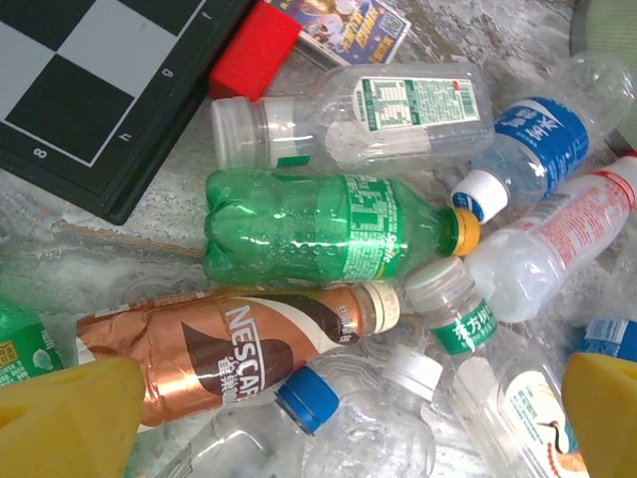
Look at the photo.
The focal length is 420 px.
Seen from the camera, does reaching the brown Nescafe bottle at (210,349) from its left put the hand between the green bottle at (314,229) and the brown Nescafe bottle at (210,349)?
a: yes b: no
b
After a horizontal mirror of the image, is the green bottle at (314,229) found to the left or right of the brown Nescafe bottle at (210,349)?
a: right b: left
b
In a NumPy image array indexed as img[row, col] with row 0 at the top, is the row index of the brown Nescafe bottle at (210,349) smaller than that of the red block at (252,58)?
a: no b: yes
a
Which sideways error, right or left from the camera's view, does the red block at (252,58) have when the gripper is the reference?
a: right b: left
b
